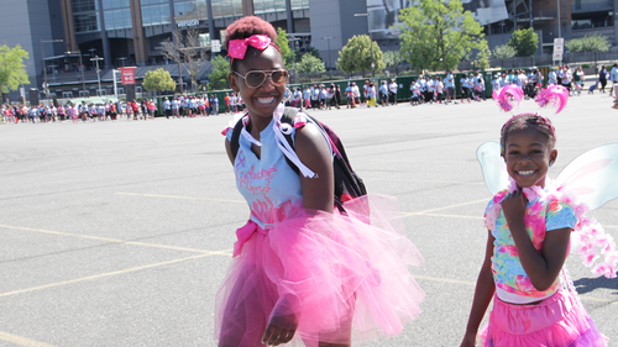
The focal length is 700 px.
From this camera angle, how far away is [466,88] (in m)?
44.8

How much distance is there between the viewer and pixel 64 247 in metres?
8.14

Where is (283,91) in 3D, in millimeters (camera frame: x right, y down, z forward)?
(-108, -349, 3007)

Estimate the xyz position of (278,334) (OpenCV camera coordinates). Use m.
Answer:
(-0.11, 0.59, 2.55)

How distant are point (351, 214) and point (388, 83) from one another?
1809 inches

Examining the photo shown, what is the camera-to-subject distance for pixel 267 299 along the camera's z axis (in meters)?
2.82

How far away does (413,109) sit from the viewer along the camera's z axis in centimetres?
3947

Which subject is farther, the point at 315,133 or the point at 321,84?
the point at 321,84

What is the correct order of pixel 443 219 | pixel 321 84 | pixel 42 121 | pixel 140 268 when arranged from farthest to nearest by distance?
pixel 42 121, pixel 321 84, pixel 443 219, pixel 140 268

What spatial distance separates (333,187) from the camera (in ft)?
9.26

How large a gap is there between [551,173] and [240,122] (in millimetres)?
9364

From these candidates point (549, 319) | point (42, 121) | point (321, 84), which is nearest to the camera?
point (549, 319)

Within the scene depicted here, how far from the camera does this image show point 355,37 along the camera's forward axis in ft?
263

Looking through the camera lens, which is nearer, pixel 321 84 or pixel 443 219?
pixel 443 219

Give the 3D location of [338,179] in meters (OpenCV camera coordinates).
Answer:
(0.12, 0.03, 2.96)

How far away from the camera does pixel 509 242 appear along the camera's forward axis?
8.63ft

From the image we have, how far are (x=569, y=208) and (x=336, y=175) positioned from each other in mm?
935

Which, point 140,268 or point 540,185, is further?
point 140,268

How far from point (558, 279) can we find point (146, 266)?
5.08 meters

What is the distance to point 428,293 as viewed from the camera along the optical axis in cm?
552

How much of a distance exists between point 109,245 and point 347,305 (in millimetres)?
5933

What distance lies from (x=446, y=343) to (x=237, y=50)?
2.53 meters

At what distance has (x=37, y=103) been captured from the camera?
7863 centimetres
